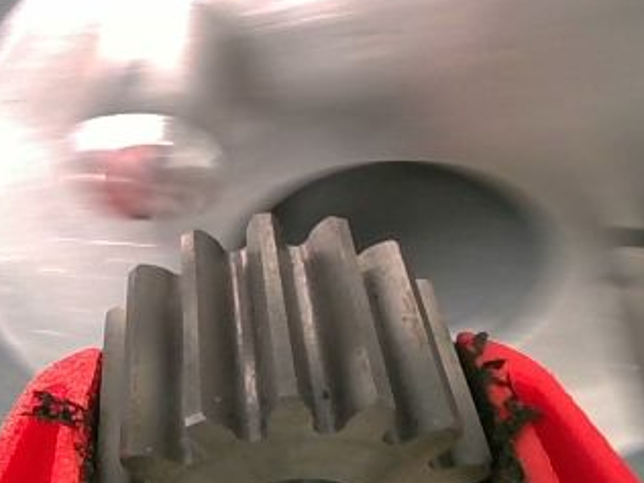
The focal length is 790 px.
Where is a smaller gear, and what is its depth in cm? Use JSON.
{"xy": [290, 439], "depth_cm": 7.5}
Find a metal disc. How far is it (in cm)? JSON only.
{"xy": [547, 13], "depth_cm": 10.1}
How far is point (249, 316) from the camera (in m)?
0.083
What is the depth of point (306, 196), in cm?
12.1
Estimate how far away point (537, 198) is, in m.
0.120
